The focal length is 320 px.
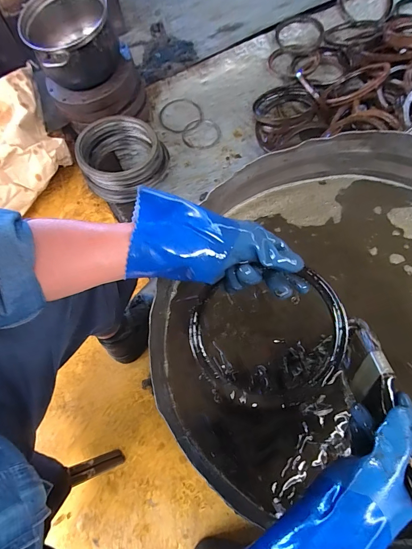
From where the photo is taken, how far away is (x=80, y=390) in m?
0.747

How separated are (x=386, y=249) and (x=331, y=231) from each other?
0.089 m

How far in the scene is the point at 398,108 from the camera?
34.71 inches

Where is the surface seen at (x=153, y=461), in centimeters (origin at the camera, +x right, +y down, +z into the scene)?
(-11.8, 42.2, 67.1)

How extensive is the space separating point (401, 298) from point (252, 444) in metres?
0.314

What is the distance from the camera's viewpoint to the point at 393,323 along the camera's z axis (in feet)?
1.571

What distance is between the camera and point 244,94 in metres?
1.081

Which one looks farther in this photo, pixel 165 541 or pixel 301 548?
pixel 165 541

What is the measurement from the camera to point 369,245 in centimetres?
53.5

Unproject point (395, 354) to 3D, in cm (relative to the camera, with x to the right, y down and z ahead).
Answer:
(27.2, 11.8, 45.7)

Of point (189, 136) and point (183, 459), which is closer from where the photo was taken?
point (183, 459)

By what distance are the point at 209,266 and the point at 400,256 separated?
1.120ft

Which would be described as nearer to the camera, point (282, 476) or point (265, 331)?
point (282, 476)

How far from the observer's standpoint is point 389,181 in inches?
22.58

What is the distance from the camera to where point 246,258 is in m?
0.367

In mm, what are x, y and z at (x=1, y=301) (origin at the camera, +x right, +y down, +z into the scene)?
(-195, 28, 304)

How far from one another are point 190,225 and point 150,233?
0.043 metres

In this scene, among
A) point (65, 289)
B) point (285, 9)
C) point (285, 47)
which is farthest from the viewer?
point (285, 9)

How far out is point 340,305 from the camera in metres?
0.387

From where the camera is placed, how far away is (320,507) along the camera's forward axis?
0.269m

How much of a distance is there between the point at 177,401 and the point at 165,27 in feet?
4.335

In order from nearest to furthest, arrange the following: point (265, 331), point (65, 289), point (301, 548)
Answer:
1. point (301, 548)
2. point (65, 289)
3. point (265, 331)

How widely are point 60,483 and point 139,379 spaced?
0.287m
